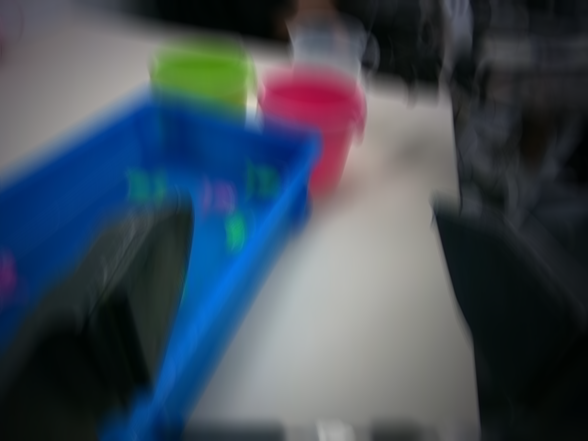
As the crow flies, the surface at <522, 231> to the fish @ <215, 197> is 296mm.
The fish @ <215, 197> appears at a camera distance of 340mm.
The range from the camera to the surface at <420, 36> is 388mm.
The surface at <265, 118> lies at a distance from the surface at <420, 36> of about 205mm.
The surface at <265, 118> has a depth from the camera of 334mm.
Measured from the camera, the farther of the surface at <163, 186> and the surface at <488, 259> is the surface at <163, 186>.
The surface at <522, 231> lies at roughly 71mm from the camera.
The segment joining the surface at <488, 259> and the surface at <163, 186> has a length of 324mm.
